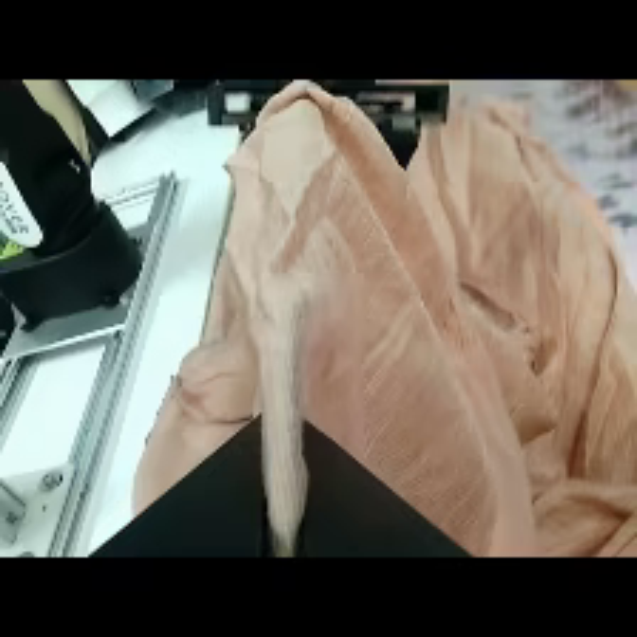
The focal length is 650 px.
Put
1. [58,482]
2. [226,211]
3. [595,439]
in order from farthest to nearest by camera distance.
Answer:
1. [226,211]
2. [58,482]
3. [595,439]

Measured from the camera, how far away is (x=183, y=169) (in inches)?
35.96

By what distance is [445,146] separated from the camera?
0.620 metres

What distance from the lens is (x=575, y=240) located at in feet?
1.599

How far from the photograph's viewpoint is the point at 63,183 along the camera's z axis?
2.184 ft

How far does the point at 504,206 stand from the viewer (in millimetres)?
526

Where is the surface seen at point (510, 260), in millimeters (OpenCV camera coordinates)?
(181, -72, 504)

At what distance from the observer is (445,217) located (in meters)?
0.566

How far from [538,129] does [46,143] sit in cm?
48.5

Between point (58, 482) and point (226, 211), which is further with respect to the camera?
point (226, 211)

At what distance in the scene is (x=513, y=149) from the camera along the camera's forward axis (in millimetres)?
585

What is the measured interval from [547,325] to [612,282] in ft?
0.178

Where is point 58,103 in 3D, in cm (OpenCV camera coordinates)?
(-32.0, -36.7, 96.2)

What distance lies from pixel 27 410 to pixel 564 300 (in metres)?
0.508

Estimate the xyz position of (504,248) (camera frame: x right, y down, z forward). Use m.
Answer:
(0.178, -0.081, 0.510)

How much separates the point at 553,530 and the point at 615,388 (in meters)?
0.101

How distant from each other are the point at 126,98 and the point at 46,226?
44.4 cm

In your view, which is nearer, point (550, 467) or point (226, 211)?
point (550, 467)

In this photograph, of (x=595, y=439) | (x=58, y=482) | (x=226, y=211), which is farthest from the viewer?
(x=226, y=211)

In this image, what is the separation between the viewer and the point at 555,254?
488 mm

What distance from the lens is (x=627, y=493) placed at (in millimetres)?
357

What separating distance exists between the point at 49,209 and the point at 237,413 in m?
0.320
